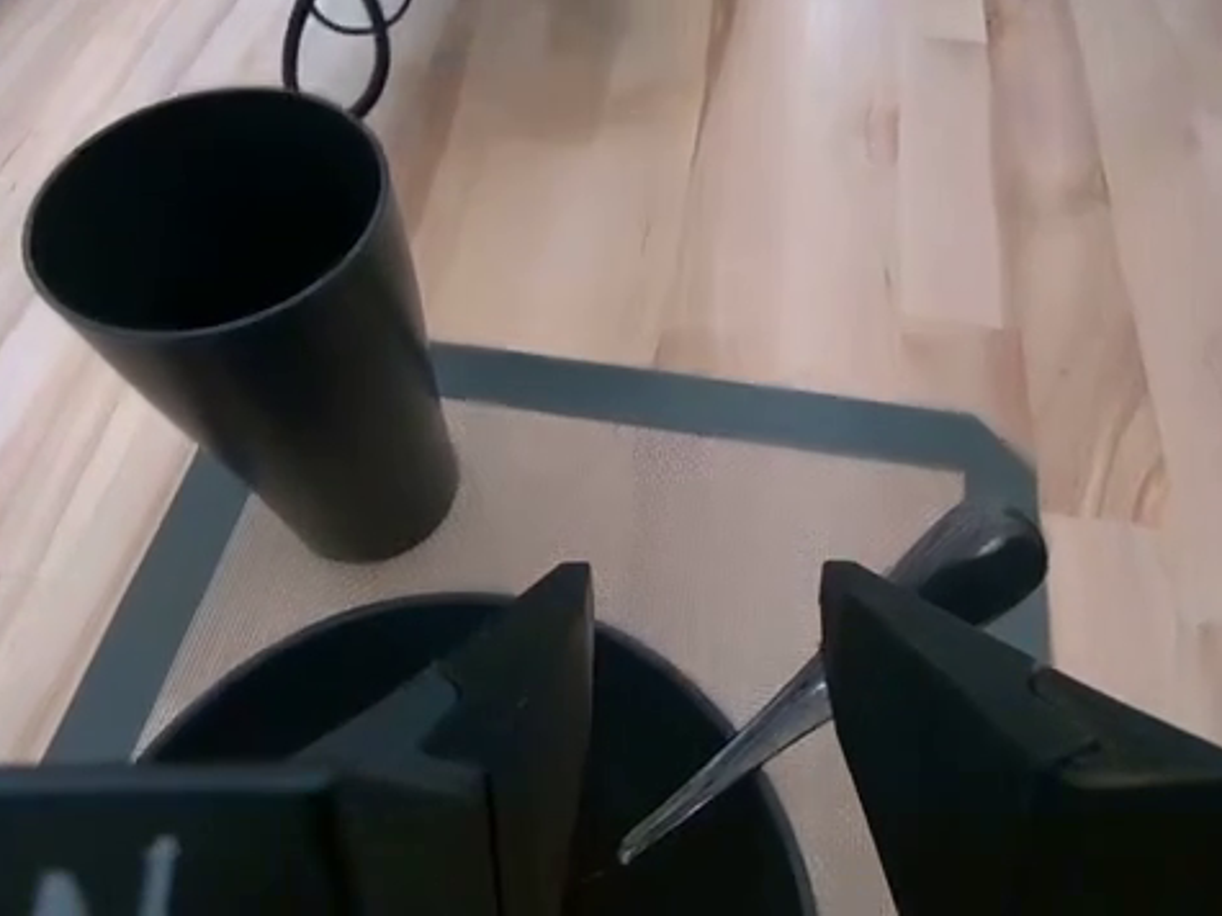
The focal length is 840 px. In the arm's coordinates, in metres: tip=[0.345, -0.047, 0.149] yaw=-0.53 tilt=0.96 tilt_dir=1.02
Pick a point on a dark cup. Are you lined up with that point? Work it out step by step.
Dark cup: at (214, 235)
Where the gripper would land if lowered vertically: (677, 784)
Error right in the image ≈ -0.117 m
Error up in the image ≈ 0.122 m
Image right, in the arm's axes = (cos(yaw), sin(yaw)) = (cos(-0.53), sin(-0.53)) = (0.863, -0.506)
Image up, in the arm's axes = (-sin(yaw), cos(yaw)) = (0.506, 0.863)
Move = error right · image right + error up · image up = -0.117 · (0.863, -0.506) + 0.122 · (0.506, 0.863) = (-0.039, 0.164) m
Goal = tip + move = (0.345, -0.047) + (-0.039, 0.164) = (0.306, 0.117) m
Length of the move = √((-0.039)² + 0.164²) = 0.169 m
Lined up (within 0.02 m)? 0.169 ≥ 0.02, so no
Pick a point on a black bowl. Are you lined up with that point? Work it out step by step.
Black bowl: at (724, 868)
Where the gripper would land if lowered vertically: (677, 784)
Error right in the image ≈ 0.010 m
Error up in the image ≈ -0.015 m
Image right, in the arm's axes = (cos(yaw), sin(yaw)) = (cos(-0.53), sin(-0.53)) = (0.863, -0.506)
Image up, in the arm's axes = (-sin(yaw), cos(yaw)) = (0.506, 0.863)
Move = error right · image right + error up · image up = 0.010 · (0.863, -0.506) + (-0.015) · (0.506, 0.863) = (0.001, -0.018) m
Goal = tip + move = (0.345, -0.047) + (0.001, -0.018) = (0.346, -0.065) m
Length of the move = √(0.001² + (-0.018)²) = 0.018 m
Lined up (within 0.02 m)? 0.018 < 0.02, so yes
